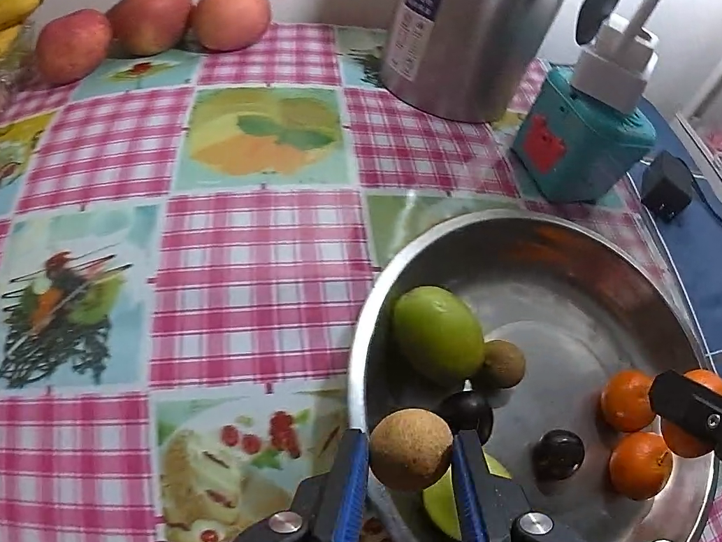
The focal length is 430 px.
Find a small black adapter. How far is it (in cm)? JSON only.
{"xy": [667, 186], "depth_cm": 32.6}
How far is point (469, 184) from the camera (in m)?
0.29
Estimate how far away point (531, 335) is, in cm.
25.2
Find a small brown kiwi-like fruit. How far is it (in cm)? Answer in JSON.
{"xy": [502, 364], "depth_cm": 21.2}
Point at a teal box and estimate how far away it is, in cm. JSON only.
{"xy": [583, 140], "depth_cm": 25.6}
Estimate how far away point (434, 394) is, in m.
0.22
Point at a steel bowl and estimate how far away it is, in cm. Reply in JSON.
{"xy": [572, 249], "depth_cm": 26.1}
